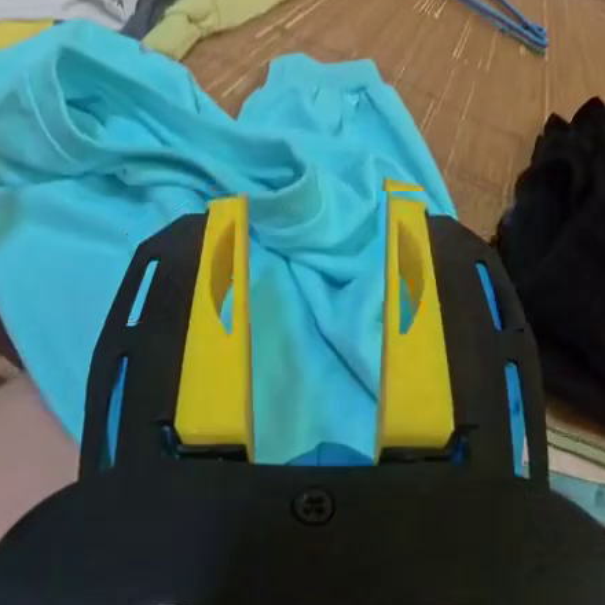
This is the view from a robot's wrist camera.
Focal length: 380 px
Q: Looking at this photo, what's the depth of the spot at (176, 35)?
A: 13.8 in
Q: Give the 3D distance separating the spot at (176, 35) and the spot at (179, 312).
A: 16.4 in
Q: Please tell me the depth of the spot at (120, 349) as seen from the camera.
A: 3.0 in
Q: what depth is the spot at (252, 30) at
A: 15.4 in
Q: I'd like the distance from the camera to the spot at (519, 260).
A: 10.3 in
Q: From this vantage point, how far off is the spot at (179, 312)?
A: 3.2 in
